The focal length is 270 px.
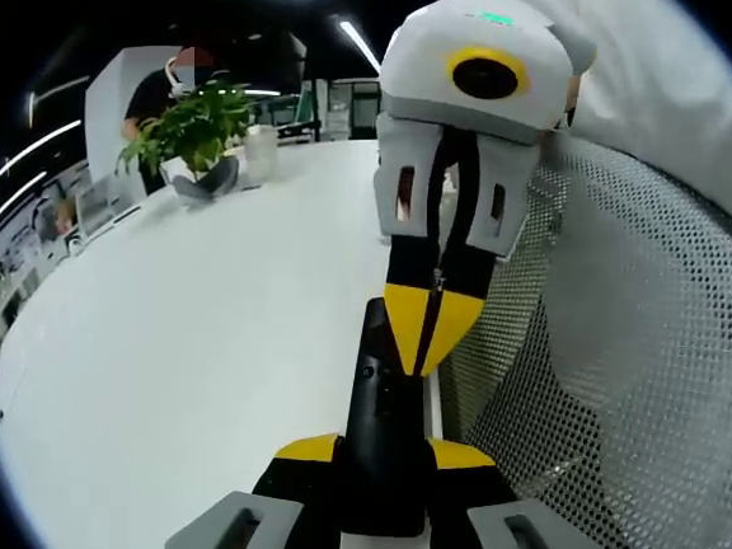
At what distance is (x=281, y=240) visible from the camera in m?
0.315

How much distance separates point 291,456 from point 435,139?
0.148 meters

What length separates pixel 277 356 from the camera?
0.169 metres

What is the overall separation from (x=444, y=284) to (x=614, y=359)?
126 millimetres

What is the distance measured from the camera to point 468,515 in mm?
45

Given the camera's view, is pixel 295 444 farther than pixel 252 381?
No

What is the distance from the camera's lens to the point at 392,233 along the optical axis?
0.124 metres

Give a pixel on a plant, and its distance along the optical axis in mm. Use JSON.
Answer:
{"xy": [196, 128], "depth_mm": 465}

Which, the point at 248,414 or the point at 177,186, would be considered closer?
the point at 248,414

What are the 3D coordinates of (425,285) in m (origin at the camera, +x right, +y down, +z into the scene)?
(0.027, 0.005, 0.122)

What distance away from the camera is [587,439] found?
0.319 feet

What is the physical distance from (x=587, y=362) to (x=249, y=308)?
260 millimetres

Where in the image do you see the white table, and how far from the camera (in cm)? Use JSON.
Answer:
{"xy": [184, 347], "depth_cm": 17.4}

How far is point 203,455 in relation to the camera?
4.13 inches

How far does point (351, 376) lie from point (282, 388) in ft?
0.143

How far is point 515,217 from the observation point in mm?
115

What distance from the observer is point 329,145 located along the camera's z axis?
1.226m

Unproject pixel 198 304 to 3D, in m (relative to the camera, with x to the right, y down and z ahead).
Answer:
(-0.159, 0.024, 0.219)

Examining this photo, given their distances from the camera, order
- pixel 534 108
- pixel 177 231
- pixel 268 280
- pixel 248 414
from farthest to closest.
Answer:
pixel 177 231 → pixel 268 280 → pixel 248 414 → pixel 534 108

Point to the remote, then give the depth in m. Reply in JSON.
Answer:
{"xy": [380, 416], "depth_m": 0.115}
